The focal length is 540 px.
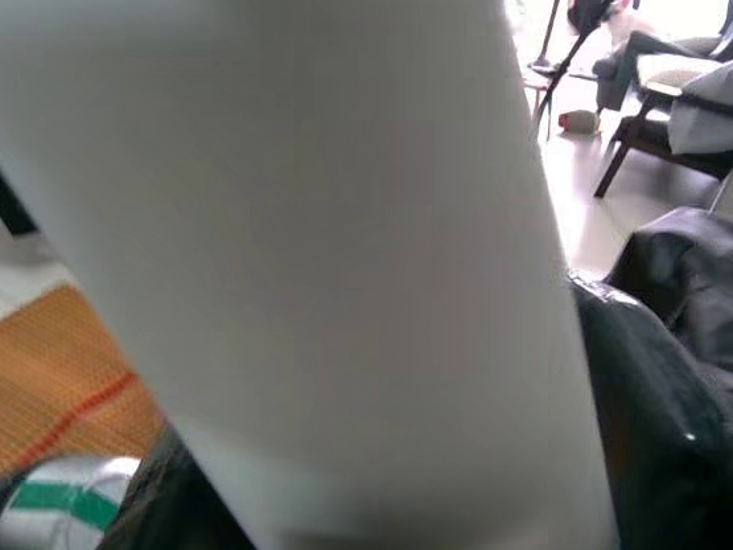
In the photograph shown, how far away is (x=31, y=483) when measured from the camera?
0.313 meters

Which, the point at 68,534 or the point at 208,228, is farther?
the point at 68,534

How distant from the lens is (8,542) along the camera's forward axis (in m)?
0.294

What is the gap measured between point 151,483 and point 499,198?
0.051 meters

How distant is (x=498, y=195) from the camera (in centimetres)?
5.9

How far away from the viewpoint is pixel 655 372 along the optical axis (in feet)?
0.198

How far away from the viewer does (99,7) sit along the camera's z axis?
0.150ft

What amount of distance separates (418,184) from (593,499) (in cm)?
4.1

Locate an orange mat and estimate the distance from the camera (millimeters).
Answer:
(36,374), 866 millimeters

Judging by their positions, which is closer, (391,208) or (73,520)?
(391,208)

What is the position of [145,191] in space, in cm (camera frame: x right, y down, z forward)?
(-2.1, -0.8, 5.1)

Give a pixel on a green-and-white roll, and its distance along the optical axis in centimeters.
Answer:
[49, 508], 29.8 centimeters

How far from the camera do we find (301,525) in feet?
0.196

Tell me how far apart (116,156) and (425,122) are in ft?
0.097

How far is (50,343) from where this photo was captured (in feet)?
2.953

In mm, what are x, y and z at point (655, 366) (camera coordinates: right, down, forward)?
(33, 11, 61)

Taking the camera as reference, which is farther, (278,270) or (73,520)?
(73,520)

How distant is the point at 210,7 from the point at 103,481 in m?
0.329

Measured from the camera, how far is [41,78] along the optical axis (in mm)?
48

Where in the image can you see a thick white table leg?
(354, 283)
